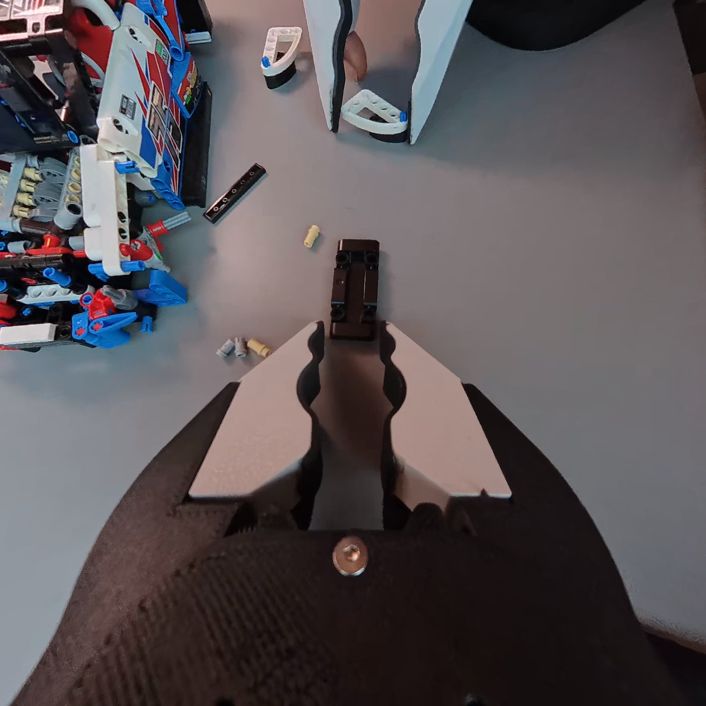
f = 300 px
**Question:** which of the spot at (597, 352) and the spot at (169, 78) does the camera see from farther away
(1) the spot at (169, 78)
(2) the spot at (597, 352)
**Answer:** 1

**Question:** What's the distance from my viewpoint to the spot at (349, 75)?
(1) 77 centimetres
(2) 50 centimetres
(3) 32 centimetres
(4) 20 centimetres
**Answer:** 4

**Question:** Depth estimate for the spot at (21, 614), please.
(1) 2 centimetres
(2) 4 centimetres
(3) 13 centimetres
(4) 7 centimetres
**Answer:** 3

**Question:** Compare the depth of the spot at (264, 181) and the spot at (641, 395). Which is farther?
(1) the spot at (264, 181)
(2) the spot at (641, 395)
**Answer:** 1

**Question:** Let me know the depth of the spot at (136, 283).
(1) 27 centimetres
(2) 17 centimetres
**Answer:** 2

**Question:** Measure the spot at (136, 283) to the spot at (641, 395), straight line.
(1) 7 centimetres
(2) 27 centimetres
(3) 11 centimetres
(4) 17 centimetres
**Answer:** 2

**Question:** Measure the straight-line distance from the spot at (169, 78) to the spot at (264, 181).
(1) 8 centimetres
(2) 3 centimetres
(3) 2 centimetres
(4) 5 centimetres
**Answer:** 1

